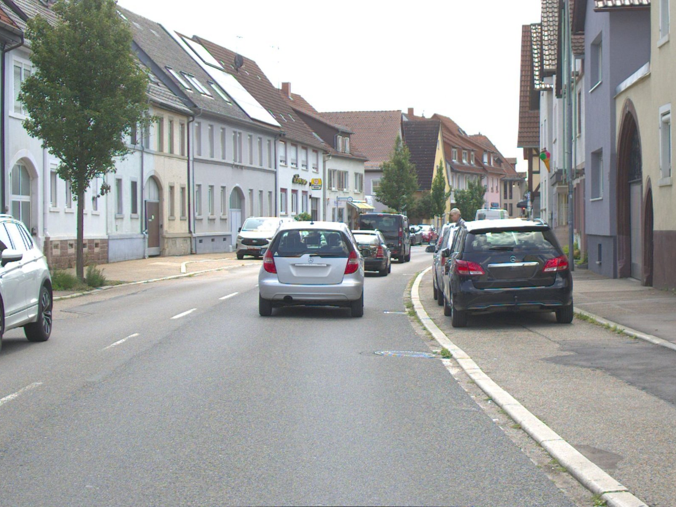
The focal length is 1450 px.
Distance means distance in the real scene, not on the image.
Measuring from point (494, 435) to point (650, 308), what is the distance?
12.9 m

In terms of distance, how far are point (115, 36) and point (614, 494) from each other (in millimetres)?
30704

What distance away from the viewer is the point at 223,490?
842cm

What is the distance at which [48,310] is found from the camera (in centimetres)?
1827

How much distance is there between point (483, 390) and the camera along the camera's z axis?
1369cm

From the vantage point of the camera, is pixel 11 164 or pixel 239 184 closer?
pixel 11 164

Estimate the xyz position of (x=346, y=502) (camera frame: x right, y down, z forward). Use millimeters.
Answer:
(46, 1401, 8192)

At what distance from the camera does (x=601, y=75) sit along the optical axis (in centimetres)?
3938

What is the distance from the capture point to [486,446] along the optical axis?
10.2 metres

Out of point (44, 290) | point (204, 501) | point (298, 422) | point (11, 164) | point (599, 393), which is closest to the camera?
point (204, 501)

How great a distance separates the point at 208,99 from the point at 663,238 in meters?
42.2

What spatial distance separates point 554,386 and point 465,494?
17.9 feet

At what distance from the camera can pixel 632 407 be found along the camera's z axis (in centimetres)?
1188

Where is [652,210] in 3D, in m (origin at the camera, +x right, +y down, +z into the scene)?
(7.20, -0.99, 33.20)

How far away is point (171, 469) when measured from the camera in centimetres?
897

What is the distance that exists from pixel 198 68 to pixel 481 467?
67.8m

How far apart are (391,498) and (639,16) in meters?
27.8

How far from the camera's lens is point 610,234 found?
37.9 meters

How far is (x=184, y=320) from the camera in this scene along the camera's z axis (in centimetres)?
2250

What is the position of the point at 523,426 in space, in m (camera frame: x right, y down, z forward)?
(1.45, 1.34, 11.32)

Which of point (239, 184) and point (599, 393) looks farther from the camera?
point (239, 184)

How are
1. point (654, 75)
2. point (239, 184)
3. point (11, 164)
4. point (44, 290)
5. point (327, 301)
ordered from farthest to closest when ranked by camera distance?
point (239, 184)
point (11, 164)
point (654, 75)
point (327, 301)
point (44, 290)

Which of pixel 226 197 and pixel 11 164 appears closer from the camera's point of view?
pixel 11 164
